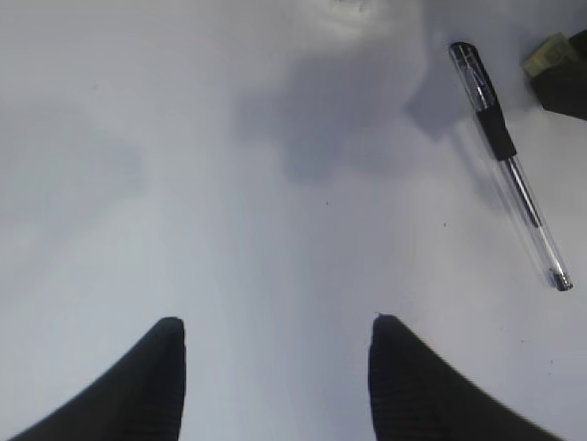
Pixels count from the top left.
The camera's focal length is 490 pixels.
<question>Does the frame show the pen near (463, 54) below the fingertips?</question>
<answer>no</answer>
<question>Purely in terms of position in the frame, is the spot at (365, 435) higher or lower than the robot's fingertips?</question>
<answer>lower</answer>
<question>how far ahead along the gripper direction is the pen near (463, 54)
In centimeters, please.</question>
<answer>17.7 centimeters</answer>
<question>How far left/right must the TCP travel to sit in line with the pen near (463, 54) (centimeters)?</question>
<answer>10.0 centimeters to the right</answer>
